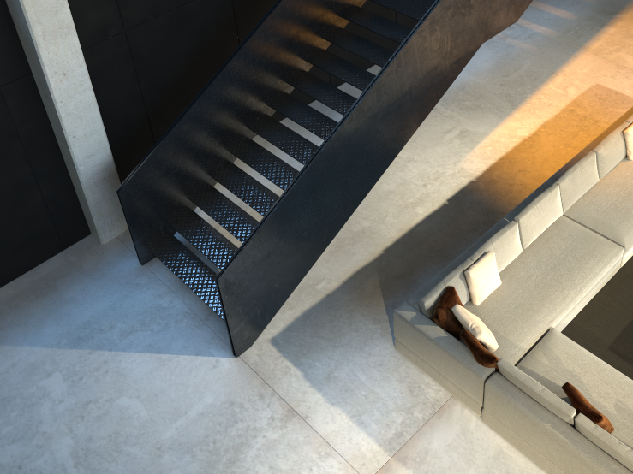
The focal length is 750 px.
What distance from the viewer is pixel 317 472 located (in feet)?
22.2

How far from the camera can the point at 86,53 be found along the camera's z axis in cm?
769

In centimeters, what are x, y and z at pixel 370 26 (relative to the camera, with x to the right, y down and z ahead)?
(63, -244, 849)

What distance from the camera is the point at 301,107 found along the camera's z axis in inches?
337

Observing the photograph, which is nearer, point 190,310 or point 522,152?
point 190,310

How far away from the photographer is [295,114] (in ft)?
27.8

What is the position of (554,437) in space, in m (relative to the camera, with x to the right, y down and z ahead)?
(1.85, 1.53, 6.14)

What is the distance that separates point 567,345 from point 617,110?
4.26 m

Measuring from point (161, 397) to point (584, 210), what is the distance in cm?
468

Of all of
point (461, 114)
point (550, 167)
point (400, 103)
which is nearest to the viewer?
point (400, 103)

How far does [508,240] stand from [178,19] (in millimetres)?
4308

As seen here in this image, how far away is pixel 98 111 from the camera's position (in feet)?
25.5

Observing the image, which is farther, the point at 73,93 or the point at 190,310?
the point at 190,310

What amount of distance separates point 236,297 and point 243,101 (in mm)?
2378

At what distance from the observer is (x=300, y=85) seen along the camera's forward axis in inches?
338

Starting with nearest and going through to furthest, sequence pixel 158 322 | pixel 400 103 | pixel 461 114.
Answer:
1. pixel 400 103
2. pixel 158 322
3. pixel 461 114

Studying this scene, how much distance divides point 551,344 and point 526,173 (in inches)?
110

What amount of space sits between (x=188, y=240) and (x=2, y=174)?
6.64ft

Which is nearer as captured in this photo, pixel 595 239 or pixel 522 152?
pixel 595 239

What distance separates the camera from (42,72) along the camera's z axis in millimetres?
7111

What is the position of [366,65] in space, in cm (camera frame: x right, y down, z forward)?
(73, -253, 1090)

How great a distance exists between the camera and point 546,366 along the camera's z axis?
6.78 m

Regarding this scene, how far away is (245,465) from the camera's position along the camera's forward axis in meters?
6.86
